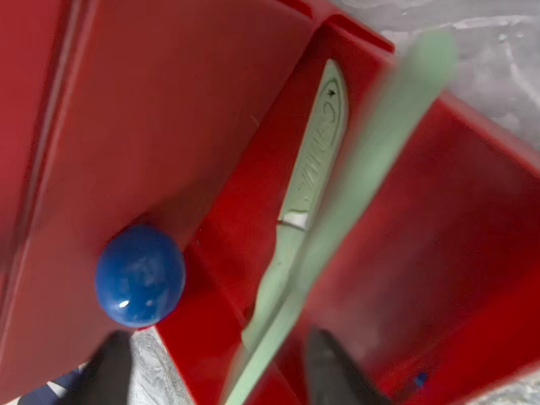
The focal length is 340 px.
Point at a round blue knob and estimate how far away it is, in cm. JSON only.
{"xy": [141, 261], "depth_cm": 10.7}
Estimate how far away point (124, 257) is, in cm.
10.7
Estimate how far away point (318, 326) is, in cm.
19.5
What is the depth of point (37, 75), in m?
0.066
